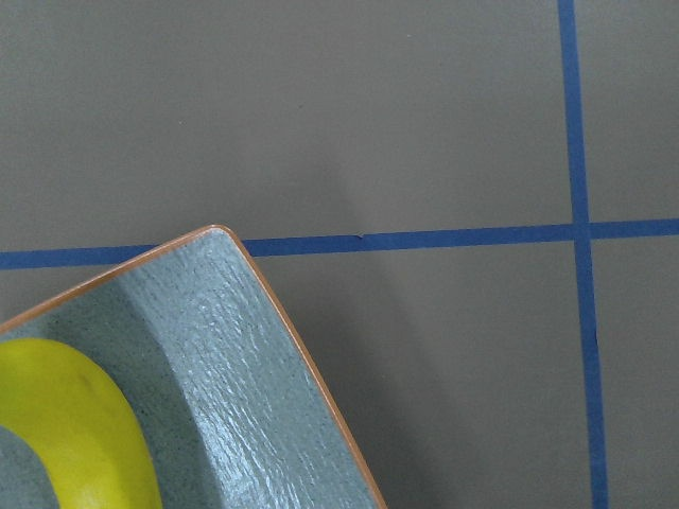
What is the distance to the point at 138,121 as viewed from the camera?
11.50 inches

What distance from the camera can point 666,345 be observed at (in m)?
0.302

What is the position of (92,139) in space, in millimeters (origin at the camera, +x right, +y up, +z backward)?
(-146, 69, -291)

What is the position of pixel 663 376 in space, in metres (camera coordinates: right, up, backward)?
(0.199, -0.074, -0.301)

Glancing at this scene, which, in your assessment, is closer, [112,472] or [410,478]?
[112,472]

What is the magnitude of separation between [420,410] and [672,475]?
161 millimetres

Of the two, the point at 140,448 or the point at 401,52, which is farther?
the point at 401,52

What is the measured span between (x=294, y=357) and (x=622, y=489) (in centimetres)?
22.5

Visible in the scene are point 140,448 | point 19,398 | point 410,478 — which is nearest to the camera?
point 19,398

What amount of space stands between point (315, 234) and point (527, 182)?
0.437 feet

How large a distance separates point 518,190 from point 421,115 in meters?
0.075

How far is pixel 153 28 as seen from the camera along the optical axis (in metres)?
0.294

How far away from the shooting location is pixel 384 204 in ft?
0.974

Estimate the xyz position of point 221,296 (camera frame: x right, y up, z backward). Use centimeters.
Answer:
(-5.6, -1.9, -23.3)

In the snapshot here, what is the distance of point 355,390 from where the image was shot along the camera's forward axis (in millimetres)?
293

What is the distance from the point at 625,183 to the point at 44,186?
351 millimetres

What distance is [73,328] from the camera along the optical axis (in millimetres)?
233

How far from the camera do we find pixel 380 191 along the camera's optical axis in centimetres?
29.7

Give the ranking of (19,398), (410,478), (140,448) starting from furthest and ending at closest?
(410,478), (140,448), (19,398)

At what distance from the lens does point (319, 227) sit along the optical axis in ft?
0.967

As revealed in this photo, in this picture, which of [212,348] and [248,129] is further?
[248,129]

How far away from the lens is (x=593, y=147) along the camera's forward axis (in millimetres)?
303

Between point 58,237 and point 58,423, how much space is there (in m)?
0.131
